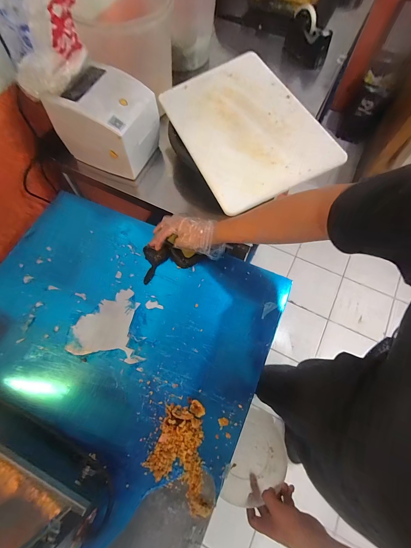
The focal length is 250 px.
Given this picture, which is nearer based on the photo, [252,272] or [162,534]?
[162,534]

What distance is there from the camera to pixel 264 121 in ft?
2.138

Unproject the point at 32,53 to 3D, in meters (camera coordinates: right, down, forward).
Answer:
(-0.373, -0.471, 0.548)

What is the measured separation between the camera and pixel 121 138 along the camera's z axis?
1.917 ft

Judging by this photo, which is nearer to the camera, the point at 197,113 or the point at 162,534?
the point at 162,534

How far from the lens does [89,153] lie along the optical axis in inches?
26.42

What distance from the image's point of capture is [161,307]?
553 mm

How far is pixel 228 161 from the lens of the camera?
0.612m

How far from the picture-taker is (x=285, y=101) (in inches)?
26.12

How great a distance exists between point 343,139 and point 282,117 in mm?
1839

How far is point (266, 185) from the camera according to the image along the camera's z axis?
583 millimetres

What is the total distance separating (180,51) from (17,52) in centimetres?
54.7

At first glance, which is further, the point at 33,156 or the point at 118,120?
the point at 33,156

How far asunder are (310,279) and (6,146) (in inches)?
58.04

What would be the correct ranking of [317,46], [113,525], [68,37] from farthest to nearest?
[317,46] > [68,37] > [113,525]

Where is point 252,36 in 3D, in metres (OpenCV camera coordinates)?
(0.187, -0.959, 1.078)

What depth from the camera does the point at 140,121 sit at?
0.618 meters

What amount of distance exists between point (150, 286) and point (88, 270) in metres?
0.162

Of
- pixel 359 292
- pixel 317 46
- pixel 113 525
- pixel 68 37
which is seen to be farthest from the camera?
pixel 359 292

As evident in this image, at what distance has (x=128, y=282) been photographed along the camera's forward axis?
577 millimetres

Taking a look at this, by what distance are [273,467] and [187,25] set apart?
4.076 ft

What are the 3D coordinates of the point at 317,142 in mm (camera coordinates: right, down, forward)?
(255, -295, 594)

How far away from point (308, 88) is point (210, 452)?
122.7 cm
